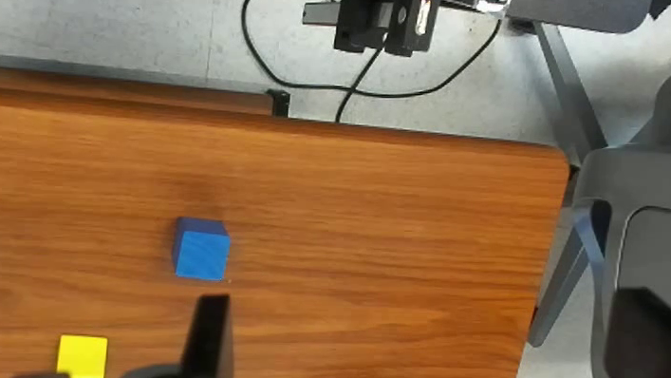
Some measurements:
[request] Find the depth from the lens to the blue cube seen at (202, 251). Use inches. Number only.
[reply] 16.5
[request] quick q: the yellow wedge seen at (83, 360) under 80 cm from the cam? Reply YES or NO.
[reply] YES
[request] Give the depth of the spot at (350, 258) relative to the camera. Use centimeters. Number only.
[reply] 48.7
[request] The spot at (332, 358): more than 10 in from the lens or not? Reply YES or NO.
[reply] YES
